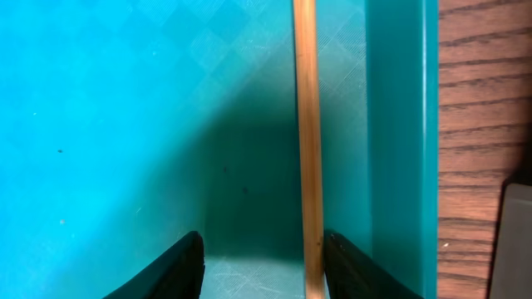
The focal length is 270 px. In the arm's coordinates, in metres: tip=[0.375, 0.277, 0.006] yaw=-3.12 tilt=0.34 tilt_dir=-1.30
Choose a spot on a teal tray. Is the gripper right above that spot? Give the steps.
Teal tray: pixel (150, 144)
Spot straight below the gripper: (265, 237)
Gap right in the picture: about -0.044 m
Gap up in the picture: about 0.035 m
Picture right, in the arm's axes = (cos(yaw), sin(yaw)) = (cos(-3.12), sin(-3.12)) = (-1.000, -0.022)
Picture up, in the arm's axes = (-sin(yaw), cos(yaw)) = (0.022, -1.000)
Move = gap right * picture right + gap up * picture up = -0.044 * (-1.000, -0.022) + 0.035 * (0.022, -1.000) = (0.045, -0.034) m
Goal = tip + move = (0.375, 0.277) + (0.045, -0.034) = (0.420, 0.243) m
Distance to move = sqrt(0.045^2 + (-0.034)^2) = 0.056 m
Lined up (within 0.02 m)? 0.056 >= 0.02, so no
